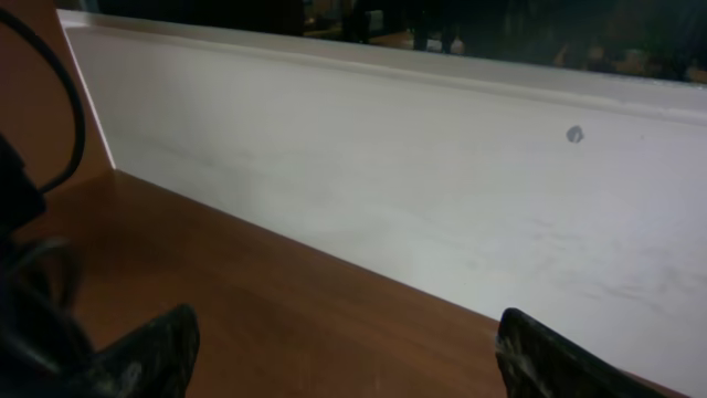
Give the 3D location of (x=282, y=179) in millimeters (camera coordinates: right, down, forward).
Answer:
(-132, -34, 696)

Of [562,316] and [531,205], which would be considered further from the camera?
[562,316]

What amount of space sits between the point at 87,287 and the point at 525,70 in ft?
2.553

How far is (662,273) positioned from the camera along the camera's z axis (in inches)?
17.15

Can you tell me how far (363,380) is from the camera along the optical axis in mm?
502

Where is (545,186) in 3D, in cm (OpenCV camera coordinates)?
(24.9, -1.4, 45.7)

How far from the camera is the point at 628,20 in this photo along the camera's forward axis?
388 millimetres

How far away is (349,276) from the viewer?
67.4cm

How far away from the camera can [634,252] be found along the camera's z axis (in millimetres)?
441

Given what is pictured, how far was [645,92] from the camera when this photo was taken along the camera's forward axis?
1.257ft

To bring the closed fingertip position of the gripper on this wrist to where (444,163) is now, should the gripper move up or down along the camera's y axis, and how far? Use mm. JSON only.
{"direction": "up", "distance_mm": 84}

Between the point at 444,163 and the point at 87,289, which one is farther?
the point at 87,289

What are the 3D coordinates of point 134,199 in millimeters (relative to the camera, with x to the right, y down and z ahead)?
(-537, 5, 883)

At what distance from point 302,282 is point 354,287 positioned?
9.6 cm

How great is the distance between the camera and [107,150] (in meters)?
0.981

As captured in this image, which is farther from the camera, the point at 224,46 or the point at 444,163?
the point at 224,46

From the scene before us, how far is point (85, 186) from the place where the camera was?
0.929 meters

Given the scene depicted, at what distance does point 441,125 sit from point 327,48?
0.210 metres

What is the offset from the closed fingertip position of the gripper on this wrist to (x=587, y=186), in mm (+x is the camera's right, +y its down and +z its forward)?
(288, -48, 338)

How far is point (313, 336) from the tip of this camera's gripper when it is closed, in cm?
50.5

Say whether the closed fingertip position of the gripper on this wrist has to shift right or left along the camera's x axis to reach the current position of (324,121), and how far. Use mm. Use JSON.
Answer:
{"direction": "left", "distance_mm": 43}

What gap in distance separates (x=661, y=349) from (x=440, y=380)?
29.8cm

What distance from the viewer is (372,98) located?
521 millimetres

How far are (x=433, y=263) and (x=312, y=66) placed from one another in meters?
0.374

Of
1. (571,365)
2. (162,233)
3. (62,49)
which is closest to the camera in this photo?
(571,365)

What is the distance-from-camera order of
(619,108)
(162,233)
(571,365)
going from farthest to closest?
(162,233)
(619,108)
(571,365)

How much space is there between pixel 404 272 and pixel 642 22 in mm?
471
